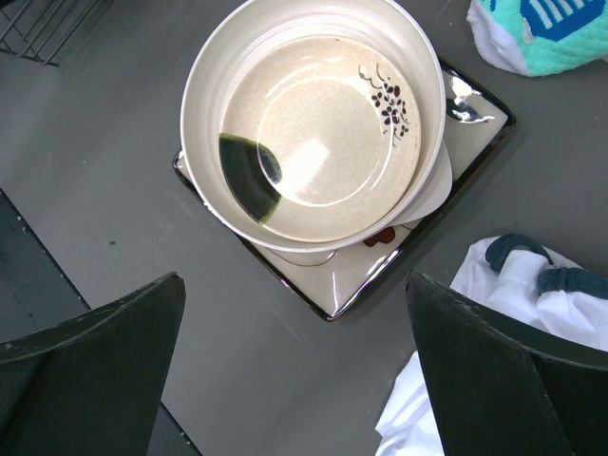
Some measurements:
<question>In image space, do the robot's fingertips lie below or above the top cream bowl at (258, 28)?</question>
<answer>Below.</answer>
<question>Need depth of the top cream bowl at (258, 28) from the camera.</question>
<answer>28.7 cm.</answer>
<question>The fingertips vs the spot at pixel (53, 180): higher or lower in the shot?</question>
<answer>Lower.</answer>
